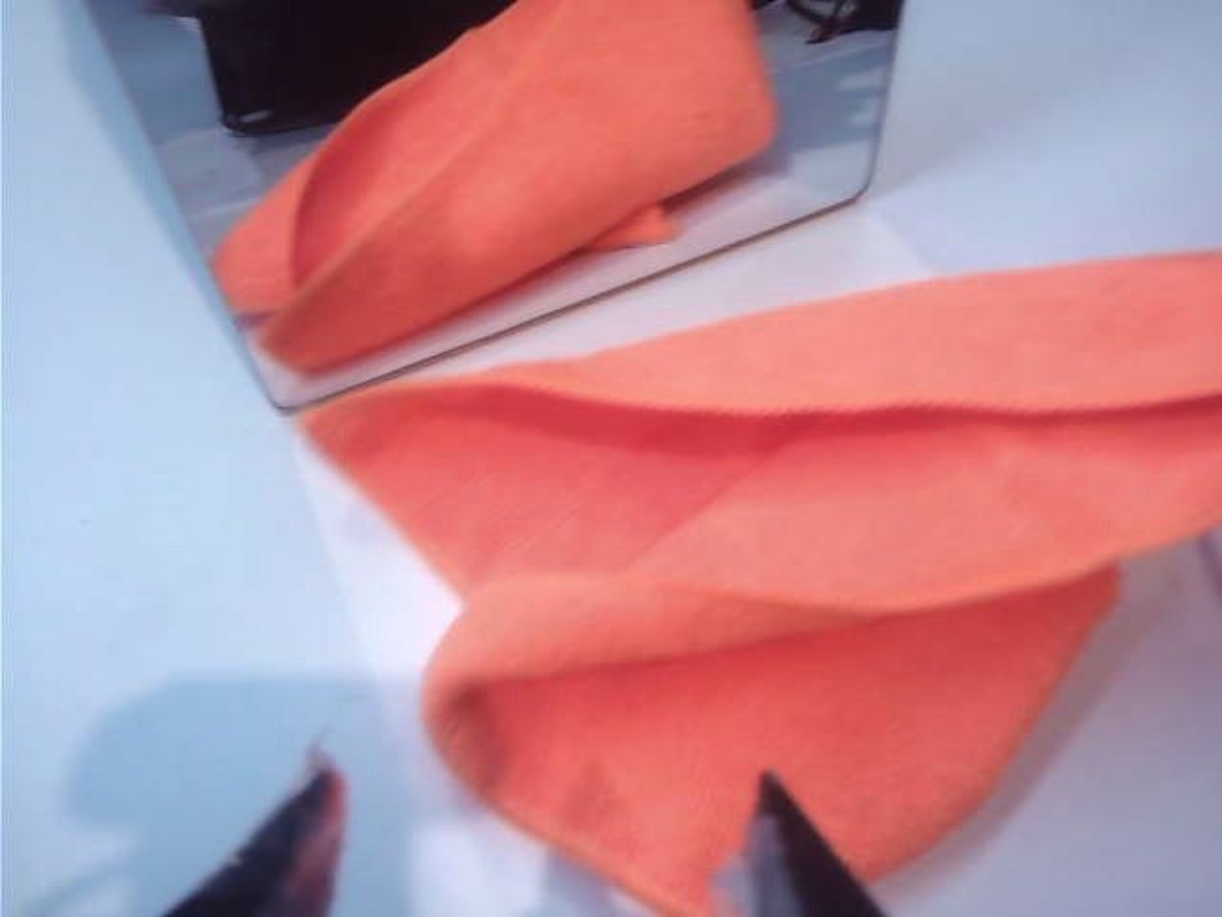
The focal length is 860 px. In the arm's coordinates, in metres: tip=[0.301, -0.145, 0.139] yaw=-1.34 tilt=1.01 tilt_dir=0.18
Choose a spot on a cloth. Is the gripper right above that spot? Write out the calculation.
Cloth: pixel (804, 543)
Going straight down, the gripper lands at: (537, 875)
Error right in the image ≈ 0.053 m
Error up in the image ≈ 0.063 m
Image right, in the arm's axes = (cos(yaw), sin(yaw)) = (cos(-1.34), sin(-1.34)) = (0.229, -0.973)
Image up, in the arm's axes = (-sin(yaw), cos(yaw)) = (0.973, 0.229)
Move = error right * image right + error up * image up = 0.053 * (0.229, -0.973) + 0.063 * (0.973, 0.229) = (0.073, -0.037) m
Target = tip + move = (0.301, -0.145) + (0.073, -0.037) = (0.374, -0.182) m
Distance to move = sqrt(0.073^2 + (-0.037)^2) = 0.082 m
Lined up (within 0.02 m)? 0.082 >= 0.02, so no
